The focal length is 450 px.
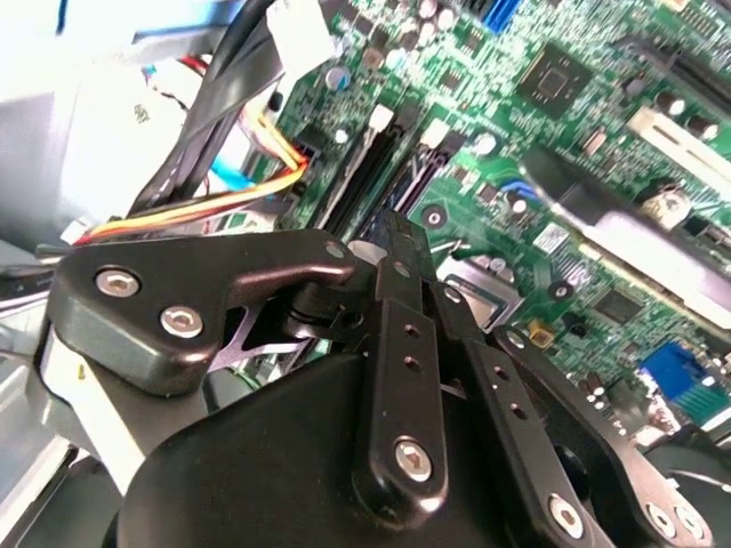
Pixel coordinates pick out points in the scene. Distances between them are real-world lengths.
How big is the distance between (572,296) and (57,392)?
21.4cm

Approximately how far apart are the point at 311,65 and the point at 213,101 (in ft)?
0.104

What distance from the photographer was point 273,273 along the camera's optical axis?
0.330 ft

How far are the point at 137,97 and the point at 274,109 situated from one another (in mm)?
55

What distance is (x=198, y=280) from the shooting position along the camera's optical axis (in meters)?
0.086

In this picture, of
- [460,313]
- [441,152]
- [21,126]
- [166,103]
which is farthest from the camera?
[21,126]

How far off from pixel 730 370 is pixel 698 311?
0.366 ft

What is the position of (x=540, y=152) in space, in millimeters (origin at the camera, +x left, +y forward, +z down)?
(-60, 153, -40)

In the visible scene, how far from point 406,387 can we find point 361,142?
4.72 inches

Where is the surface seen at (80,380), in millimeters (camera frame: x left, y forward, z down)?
(47, 74, 18)

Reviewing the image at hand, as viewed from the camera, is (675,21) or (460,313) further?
(675,21)

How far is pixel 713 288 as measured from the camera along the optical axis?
0.449 feet

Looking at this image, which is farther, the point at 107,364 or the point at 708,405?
the point at 708,405

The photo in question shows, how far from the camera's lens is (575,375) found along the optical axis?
24.8 centimetres

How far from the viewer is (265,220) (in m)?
0.189

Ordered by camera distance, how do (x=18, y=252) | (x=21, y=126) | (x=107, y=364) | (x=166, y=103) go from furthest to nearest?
(x=18, y=252) > (x=21, y=126) > (x=166, y=103) > (x=107, y=364)

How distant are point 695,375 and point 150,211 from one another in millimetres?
253

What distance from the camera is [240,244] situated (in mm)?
103

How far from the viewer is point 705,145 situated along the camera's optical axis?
0.169 meters

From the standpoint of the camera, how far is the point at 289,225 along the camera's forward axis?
21.2 centimetres

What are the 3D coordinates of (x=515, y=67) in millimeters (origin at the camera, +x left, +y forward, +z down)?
(-58, 172, -78)

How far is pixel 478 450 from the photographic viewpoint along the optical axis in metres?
0.082

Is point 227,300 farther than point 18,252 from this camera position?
No
